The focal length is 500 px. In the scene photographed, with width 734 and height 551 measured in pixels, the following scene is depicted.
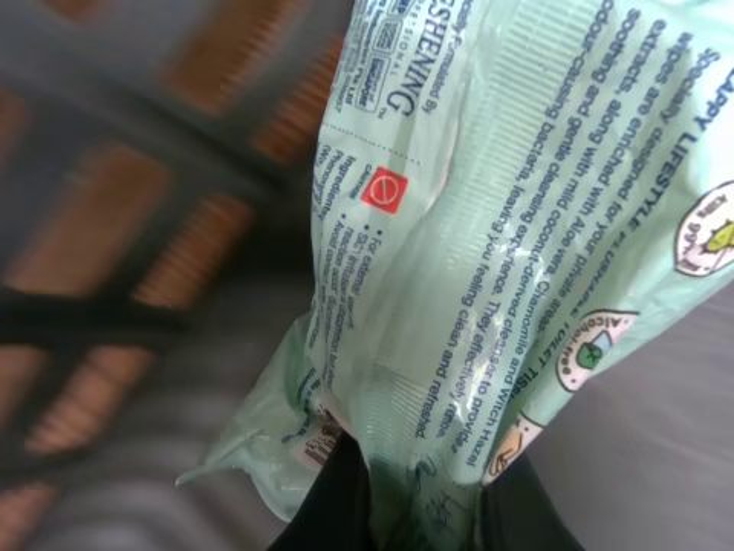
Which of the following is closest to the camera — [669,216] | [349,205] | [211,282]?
[669,216]

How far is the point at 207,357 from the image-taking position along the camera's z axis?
0.117m

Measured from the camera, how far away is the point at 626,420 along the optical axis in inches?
3.84

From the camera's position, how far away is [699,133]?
56 mm

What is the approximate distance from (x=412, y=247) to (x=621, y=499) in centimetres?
7.1

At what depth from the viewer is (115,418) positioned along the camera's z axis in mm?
112

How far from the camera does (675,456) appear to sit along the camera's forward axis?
0.311 feet

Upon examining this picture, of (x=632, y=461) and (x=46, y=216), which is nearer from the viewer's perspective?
(x=46, y=216)

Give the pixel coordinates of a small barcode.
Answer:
(318, 446)

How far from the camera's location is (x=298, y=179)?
106mm

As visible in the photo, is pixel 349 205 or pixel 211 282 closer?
pixel 349 205

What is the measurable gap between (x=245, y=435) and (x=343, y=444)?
33mm

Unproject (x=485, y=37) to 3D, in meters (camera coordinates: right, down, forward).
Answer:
(0.017, -0.034, 0.069)

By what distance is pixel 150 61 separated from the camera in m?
0.067

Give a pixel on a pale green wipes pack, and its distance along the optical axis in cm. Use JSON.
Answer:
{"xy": [540, 199], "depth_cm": 6.8}

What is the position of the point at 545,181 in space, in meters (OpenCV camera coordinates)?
(0.025, -0.013, 0.067)

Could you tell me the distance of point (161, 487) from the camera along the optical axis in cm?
12.5

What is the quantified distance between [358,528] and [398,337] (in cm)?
2.9

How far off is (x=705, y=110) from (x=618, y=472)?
7.4cm
